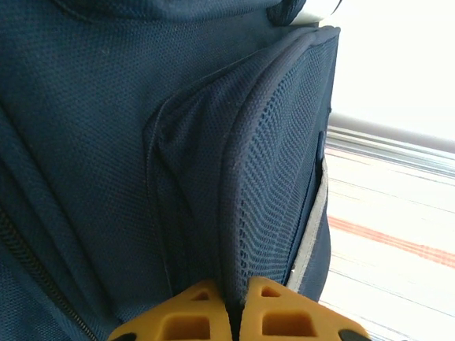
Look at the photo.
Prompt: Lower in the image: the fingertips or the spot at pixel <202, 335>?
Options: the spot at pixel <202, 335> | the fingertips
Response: the spot at pixel <202, 335>

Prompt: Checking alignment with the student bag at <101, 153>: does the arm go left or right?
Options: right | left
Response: left

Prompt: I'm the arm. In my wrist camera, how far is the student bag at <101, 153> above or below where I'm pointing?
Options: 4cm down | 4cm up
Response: 4cm up

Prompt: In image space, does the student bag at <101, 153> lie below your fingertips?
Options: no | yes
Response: no

